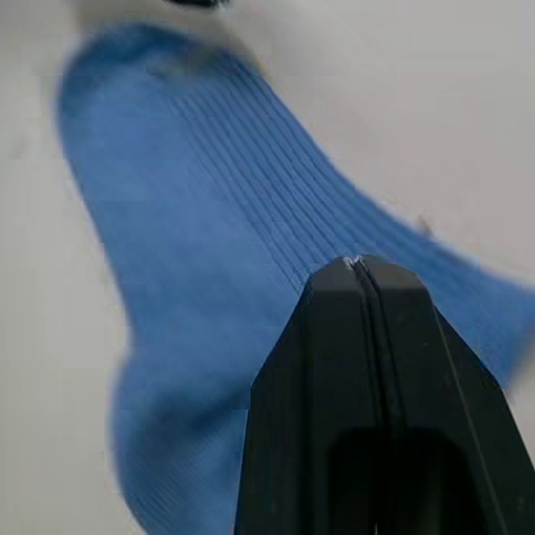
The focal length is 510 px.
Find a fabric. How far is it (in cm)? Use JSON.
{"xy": [218, 205], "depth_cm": 15.5}
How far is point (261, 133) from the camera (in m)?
0.17
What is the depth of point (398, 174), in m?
0.16
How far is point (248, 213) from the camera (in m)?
0.15
